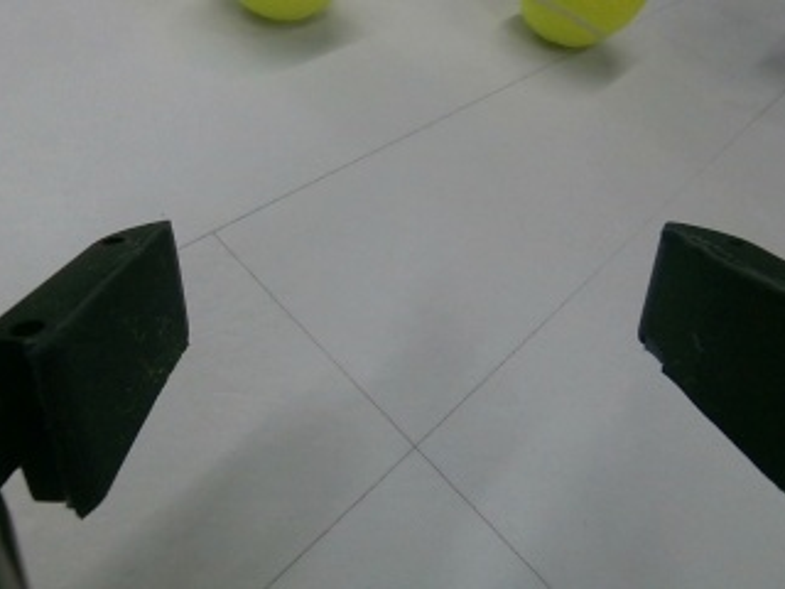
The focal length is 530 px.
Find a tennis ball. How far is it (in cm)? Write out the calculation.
Pixel: (580, 28)
Edge pixels: (528, 23), (626, 23)
Apparent size = 626 - 528 = 98 px
Actual size ≈ 4.7 cm
Distance from the camera = focal length * actual size / apparent size = 530 * 4.7 / 98 = 25.4 cm
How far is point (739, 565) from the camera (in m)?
0.136
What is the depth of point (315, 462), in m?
0.130
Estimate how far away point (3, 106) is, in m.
0.185
